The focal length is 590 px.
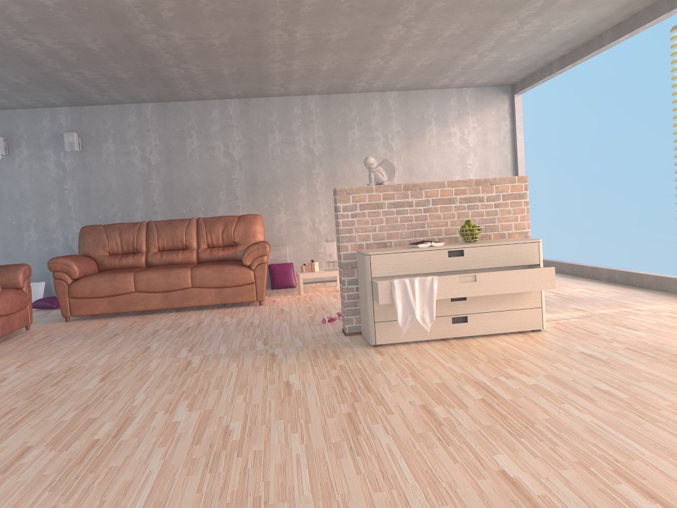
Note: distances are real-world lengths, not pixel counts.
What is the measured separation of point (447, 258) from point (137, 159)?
511cm

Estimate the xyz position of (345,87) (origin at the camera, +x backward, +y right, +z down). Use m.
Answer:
(-7.37, 0.09, -2.09)

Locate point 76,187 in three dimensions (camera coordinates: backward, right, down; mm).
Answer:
(-7435, -3324, -843)

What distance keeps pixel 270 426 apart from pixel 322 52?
4.27 meters

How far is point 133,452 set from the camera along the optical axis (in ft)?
7.43

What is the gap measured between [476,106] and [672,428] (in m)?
6.41

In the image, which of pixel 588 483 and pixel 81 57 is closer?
pixel 588 483

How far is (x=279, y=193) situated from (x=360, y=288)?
12.9 feet

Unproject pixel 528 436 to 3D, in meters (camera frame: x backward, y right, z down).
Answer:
(-2.15, 0.70, 0.67)

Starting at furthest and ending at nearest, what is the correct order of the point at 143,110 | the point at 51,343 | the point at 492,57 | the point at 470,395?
the point at 143,110 → the point at 492,57 → the point at 51,343 → the point at 470,395

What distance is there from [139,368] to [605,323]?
310cm

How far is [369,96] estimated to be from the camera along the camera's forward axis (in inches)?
306

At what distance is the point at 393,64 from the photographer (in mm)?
6398

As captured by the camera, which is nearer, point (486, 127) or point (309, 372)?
point (309, 372)

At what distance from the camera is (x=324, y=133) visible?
773 cm

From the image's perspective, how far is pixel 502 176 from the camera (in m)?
8.03

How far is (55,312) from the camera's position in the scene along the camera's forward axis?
6656 mm

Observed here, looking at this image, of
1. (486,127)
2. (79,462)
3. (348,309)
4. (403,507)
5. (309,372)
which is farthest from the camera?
(486,127)

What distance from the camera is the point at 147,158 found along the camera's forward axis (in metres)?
7.51

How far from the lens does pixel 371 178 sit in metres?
4.22

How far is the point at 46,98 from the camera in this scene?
6828mm

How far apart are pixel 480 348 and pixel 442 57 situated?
382 cm

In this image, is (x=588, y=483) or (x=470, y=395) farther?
(x=470, y=395)
